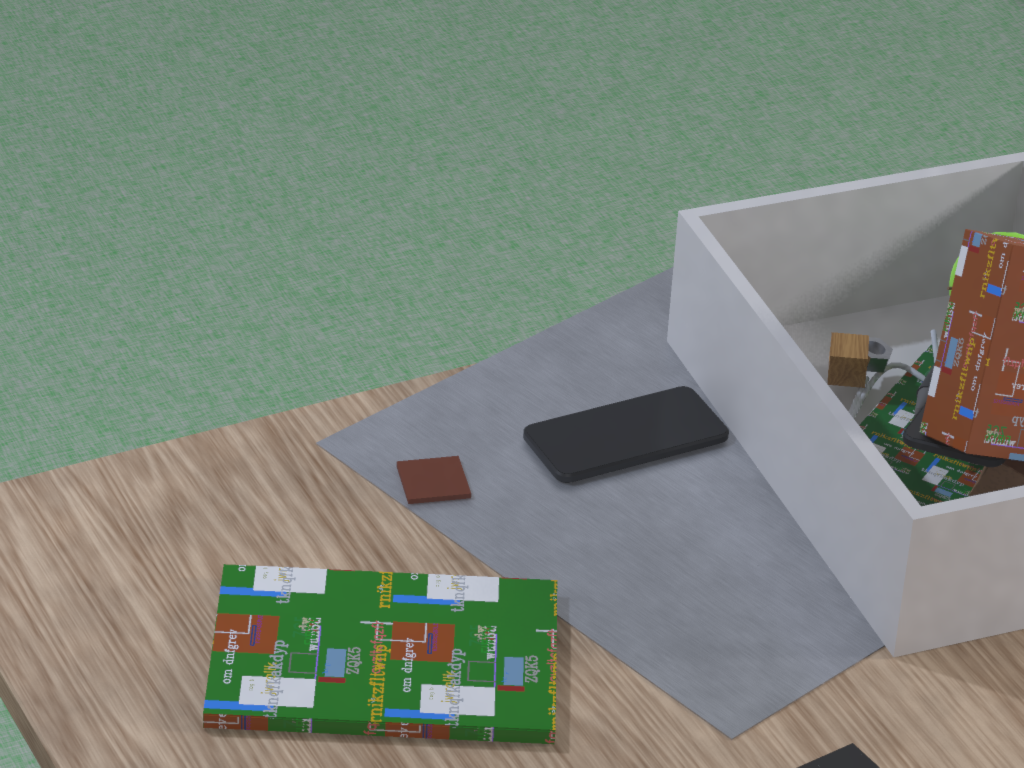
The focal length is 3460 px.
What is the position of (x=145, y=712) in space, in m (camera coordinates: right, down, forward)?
(-0.244, 0.219, 2.310)

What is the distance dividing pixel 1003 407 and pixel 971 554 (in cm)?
10.6

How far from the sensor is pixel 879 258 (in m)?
2.707

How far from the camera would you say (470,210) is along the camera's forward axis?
439.4 centimetres

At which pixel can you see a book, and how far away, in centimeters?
(384, 654), 234.9 centimeters

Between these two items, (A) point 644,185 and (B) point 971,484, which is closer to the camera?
(B) point 971,484

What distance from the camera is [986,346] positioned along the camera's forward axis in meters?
2.374

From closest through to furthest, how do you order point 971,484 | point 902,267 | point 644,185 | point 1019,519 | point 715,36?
point 1019,519, point 971,484, point 902,267, point 644,185, point 715,36

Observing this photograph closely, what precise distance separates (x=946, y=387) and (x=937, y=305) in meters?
0.339

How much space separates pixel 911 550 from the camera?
2337 mm

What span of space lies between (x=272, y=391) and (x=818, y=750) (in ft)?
5.992

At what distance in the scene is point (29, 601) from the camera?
2.399 metres

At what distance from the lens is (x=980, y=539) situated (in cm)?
235.5

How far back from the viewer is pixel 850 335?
2.616 meters

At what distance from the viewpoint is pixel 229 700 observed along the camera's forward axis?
230.3 cm

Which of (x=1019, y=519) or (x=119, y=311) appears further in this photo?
(x=119, y=311)

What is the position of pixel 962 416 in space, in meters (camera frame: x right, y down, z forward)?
(0.311, 0.022, 2.390)

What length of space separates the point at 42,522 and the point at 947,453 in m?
0.643
